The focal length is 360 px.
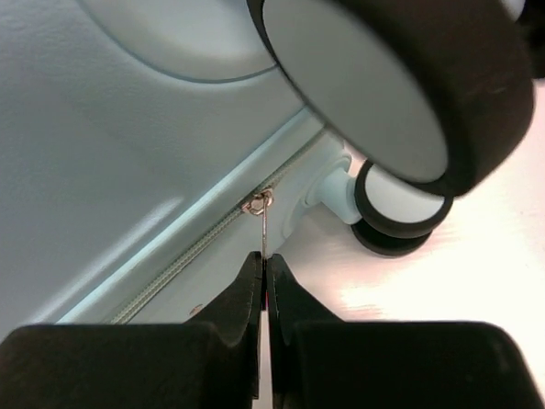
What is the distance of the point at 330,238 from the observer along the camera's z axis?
0.253 meters

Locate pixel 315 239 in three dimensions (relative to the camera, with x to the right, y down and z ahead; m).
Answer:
(0.030, 0.025, 0.255)

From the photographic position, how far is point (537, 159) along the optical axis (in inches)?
9.50

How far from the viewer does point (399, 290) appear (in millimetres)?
231

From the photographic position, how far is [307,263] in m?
0.251

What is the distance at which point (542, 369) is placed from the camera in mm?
200

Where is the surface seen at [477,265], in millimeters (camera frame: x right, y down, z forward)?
(130, 38, 226)

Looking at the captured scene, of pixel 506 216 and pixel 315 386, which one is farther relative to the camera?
pixel 506 216

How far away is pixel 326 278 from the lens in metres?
0.244

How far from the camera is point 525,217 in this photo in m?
0.230

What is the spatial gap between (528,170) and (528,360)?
121mm

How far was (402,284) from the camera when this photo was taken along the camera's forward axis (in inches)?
9.15

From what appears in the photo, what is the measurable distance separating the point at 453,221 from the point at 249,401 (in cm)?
21.9

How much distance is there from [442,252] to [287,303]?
0.586ft

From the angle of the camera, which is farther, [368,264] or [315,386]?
[368,264]

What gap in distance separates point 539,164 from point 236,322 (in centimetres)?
25.2

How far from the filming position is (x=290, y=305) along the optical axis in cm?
8.9

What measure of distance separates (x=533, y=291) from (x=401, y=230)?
0.092m

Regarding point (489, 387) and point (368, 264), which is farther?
point (368, 264)

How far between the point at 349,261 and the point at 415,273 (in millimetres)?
43

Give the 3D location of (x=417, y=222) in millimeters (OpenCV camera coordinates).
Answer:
(83, 11, 206)
